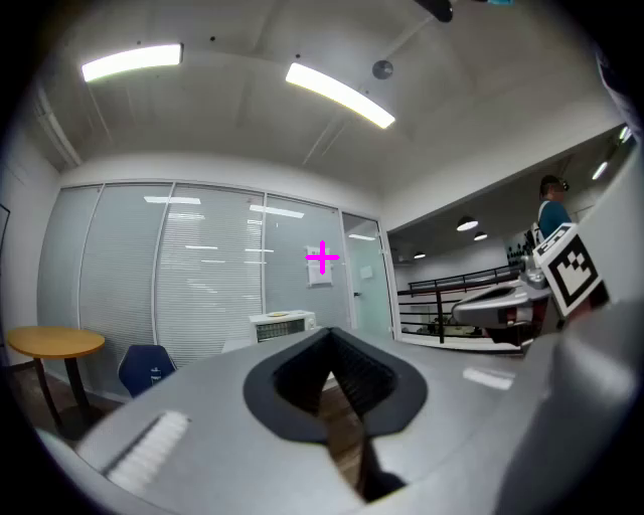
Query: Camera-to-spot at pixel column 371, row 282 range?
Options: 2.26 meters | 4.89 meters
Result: 2.26 meters
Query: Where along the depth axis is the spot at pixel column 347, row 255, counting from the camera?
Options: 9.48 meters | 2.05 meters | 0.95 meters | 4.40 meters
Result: 2.05 meters
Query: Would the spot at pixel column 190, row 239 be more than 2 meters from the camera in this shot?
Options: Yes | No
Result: No
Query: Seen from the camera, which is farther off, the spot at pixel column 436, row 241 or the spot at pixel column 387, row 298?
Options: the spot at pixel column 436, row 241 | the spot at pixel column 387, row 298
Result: the spot at pixel column 436, row 241
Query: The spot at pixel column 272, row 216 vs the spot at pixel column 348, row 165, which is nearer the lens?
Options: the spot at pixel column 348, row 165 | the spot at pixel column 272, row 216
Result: the spot at pixel column 272, row 216
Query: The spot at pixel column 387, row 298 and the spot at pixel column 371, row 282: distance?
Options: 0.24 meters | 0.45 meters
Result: 0.45 meters
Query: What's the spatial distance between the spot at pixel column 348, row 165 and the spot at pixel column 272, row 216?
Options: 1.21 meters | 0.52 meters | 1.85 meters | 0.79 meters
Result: 1.85 meters
